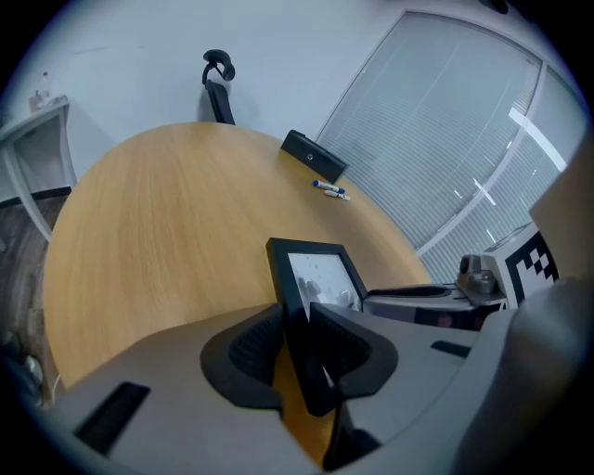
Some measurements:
1. I want the one farther from the camera, point (373, 141) or the black box.
Point (373, 141)
2. What's the as-the-crow-flies distance from point (264, 314) to point (380, 212)?
Approx. 70.6 cm
